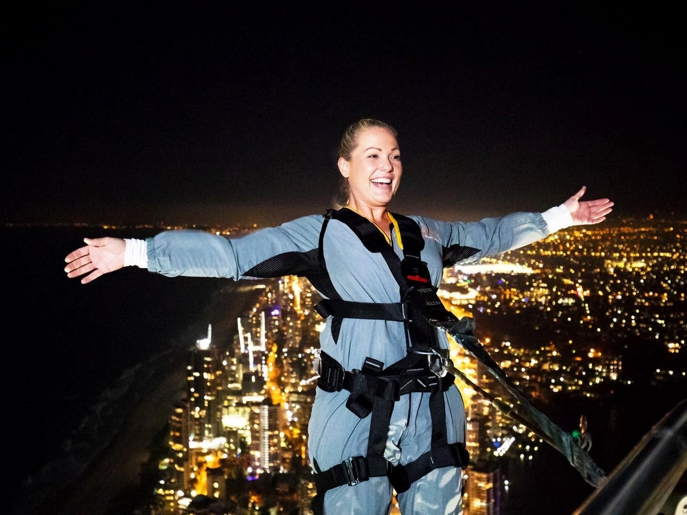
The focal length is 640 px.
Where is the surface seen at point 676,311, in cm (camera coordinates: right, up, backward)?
(752, -122, -1456)

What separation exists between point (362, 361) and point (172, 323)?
47566 millimetres

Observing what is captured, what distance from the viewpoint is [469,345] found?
1.32m

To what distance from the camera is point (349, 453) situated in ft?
4.64

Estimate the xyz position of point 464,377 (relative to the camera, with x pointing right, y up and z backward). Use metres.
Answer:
(0.26, -0.26, -1.38)

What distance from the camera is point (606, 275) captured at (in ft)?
55.6

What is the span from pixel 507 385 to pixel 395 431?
0.34m

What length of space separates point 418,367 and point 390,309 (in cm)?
15

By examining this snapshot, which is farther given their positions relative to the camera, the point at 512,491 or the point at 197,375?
the point at 197,375

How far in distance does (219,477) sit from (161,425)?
881cm

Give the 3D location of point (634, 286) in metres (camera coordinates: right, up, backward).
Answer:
(7.23, -0.73, -16.03)

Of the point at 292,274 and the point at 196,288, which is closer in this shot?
the point at 292,274

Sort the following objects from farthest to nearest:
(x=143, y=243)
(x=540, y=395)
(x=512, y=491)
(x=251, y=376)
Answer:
(x=251, y=376), (x=540, y=395), (x=512, y=491), (x=143, y=243)

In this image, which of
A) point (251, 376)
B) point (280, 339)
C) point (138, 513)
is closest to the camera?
point (138, 513)

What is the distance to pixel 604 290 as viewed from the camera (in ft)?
56.5

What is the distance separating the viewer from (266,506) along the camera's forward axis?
14.5 metres

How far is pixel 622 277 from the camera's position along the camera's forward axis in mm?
16141

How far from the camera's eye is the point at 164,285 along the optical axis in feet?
231

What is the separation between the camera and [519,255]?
58.7 feet

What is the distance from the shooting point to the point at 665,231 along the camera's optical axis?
12.9 meters

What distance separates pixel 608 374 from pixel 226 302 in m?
47.0

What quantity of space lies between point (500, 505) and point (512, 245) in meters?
9.66

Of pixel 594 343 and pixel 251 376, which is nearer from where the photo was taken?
pixel 594 343
